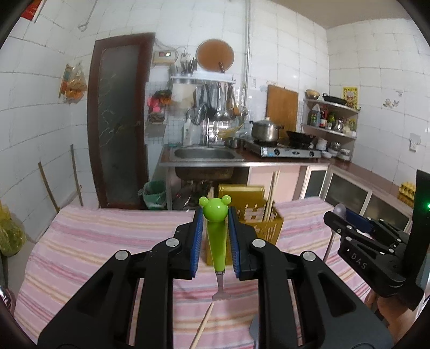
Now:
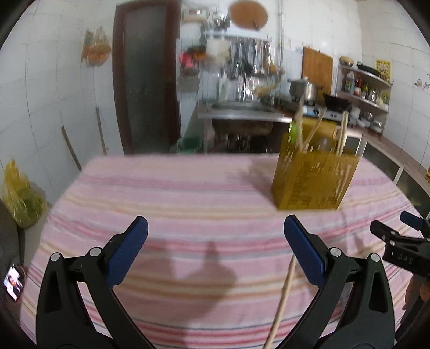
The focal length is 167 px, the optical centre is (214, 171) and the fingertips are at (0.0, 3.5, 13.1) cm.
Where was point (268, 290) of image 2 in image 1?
[186, 328]
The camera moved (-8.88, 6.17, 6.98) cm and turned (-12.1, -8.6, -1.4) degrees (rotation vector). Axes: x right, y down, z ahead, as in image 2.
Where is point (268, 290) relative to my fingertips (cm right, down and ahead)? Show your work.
Same point in image 1: (186, 328)
Lens distortion: too large to triangulate
Estimated depth ≈ 16.5 cm
Right of the camera ≈ 7.0 cm
Down from the camera ≈ 15.4 cm
From the fingertips = (right, down, depth) - fingertips = (7.0, 15.4, 16.5) - (0.0, 3.5, 13.1) = (7.0, 11.9, 3.4) cm
Between the fingers? no
